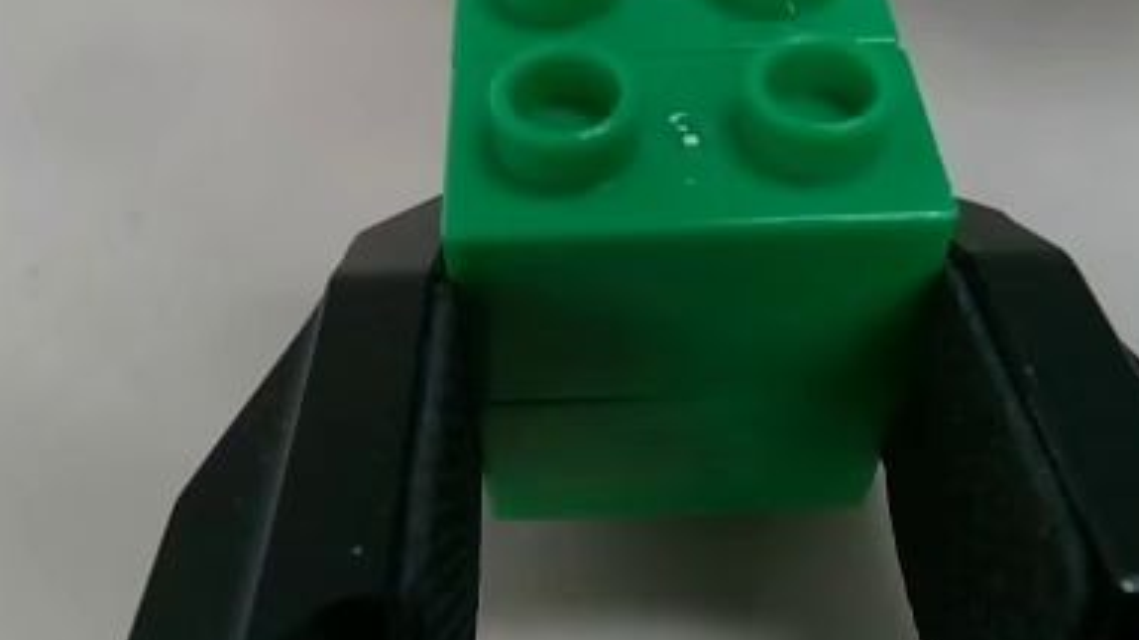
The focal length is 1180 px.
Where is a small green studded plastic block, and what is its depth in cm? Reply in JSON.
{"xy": [703, 215], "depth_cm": 7.4}
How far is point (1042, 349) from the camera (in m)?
0.07
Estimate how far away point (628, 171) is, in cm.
7.7
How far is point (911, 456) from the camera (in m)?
0.09
